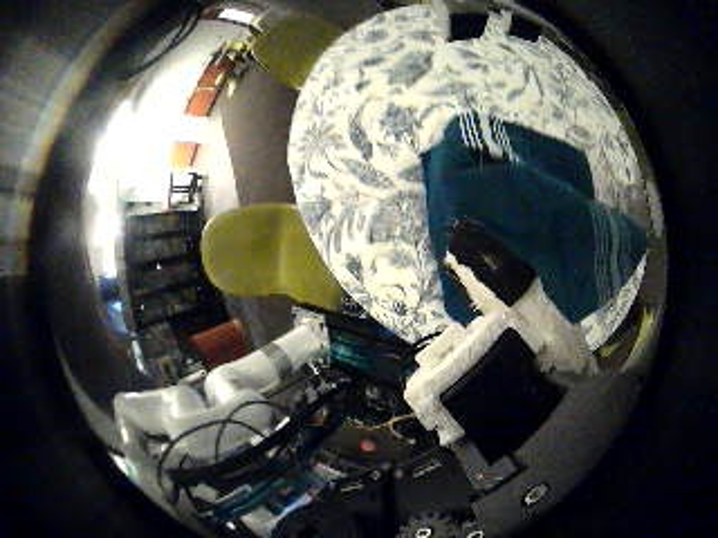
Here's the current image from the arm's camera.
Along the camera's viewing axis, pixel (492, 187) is 5 inches out.
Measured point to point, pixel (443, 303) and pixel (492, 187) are 7 inches apart.
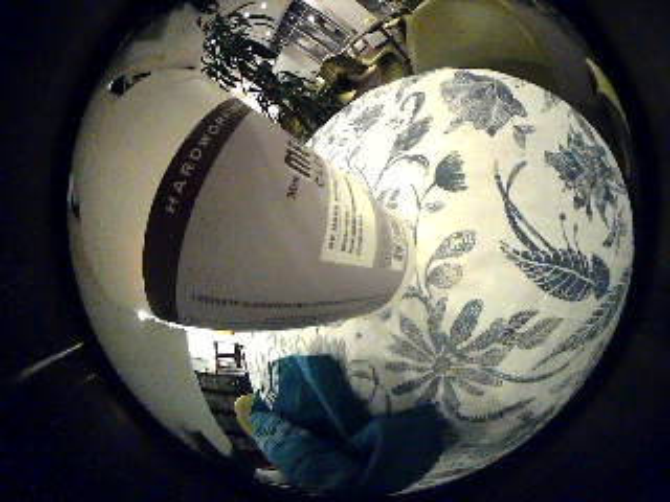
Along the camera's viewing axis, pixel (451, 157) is 5 inches out.
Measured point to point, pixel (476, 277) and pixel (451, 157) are 4 inches apart.
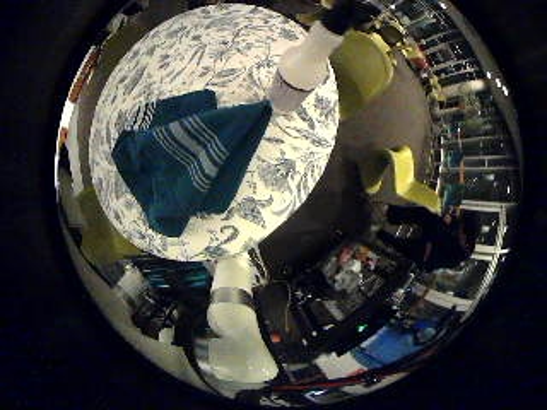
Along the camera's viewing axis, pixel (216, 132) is 6 inches out.
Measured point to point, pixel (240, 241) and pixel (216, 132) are 10 inches apart.
